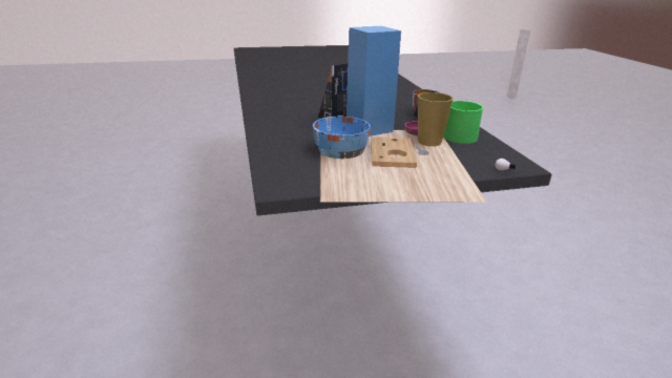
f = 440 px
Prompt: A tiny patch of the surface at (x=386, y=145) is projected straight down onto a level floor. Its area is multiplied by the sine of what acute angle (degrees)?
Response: 89

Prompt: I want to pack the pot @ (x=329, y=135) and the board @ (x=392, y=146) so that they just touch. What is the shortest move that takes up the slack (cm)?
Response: 1.1

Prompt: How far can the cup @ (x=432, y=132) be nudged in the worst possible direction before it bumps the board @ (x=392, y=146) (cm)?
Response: 1.9

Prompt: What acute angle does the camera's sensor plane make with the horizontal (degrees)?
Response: 62

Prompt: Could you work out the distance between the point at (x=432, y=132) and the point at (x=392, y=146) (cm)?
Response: 9.7

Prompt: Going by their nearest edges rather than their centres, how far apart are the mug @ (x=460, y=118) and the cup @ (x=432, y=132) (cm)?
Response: 1.1

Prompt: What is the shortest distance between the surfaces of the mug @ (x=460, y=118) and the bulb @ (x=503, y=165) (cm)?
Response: 13.2

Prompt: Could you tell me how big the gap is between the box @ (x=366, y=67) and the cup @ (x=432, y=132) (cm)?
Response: 6.0

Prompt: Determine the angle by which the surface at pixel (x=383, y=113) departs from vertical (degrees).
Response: 0

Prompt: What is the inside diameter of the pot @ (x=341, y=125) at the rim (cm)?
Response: 11.8

